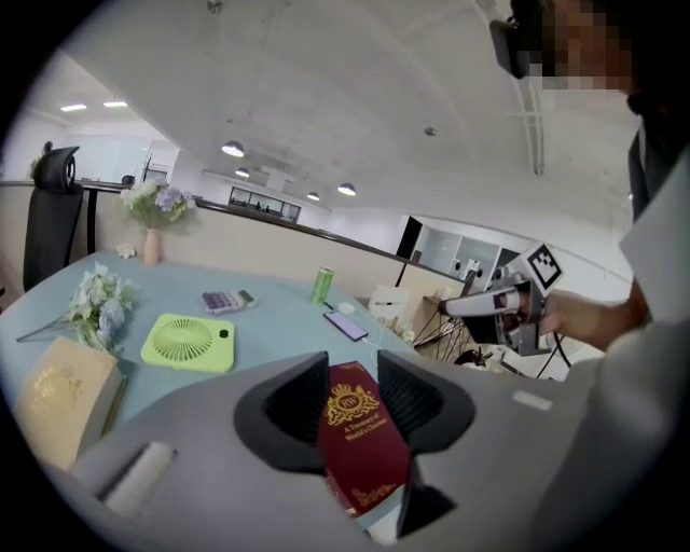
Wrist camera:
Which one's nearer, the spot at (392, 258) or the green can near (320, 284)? Checking the spot at (392, 258) against the green can near (320, 284), the one with less depth is the green can near (320, 284).
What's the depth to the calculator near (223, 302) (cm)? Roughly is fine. In camera coordinates, the calculator near (223, 302) has a depth of 36 cm.
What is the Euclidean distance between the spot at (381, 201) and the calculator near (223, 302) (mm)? A straight line from the spot at (381, 201) to the calculator near (223, 302) would be 5160 mm long.
